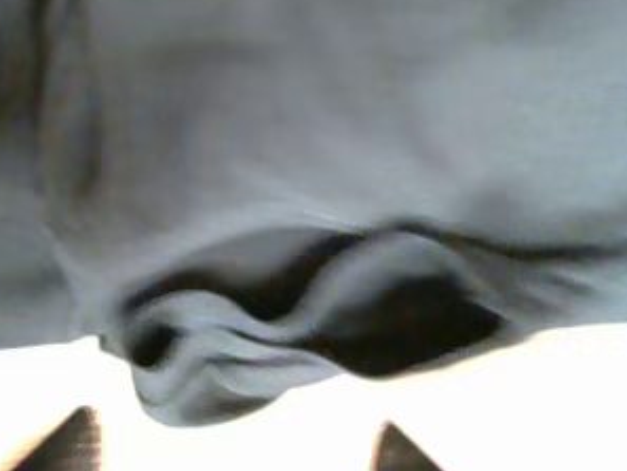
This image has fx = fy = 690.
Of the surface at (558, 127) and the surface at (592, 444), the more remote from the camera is the surface at (592, 444).
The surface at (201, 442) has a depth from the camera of 0.315 m.
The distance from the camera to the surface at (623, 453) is 0.373 m.
